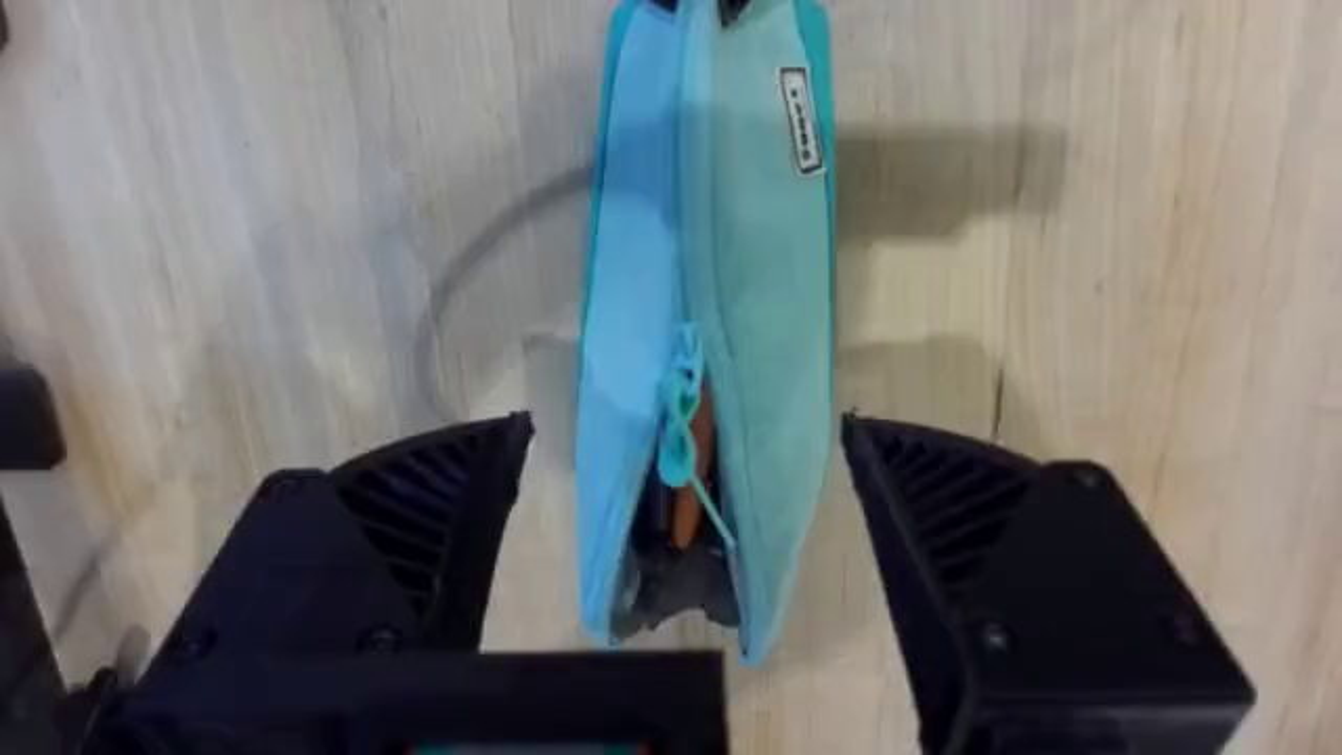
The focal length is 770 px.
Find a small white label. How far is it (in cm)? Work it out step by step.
Pixel: (793, 82)
Edge pixels: (791, 68), (812, 173)
Span in the image = sqrt((812 - 791)**2 + (173 - 68)**2) = 107 px
Physical span ~ 3.2 cm
Distance = focal length * physical span / span in the image = 770 * 3.2 / 107 = 23.0 cm
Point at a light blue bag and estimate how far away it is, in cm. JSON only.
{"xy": [709, 254], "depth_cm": 20.5}
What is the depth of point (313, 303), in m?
0.318
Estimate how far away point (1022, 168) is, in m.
0.281
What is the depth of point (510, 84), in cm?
28.6
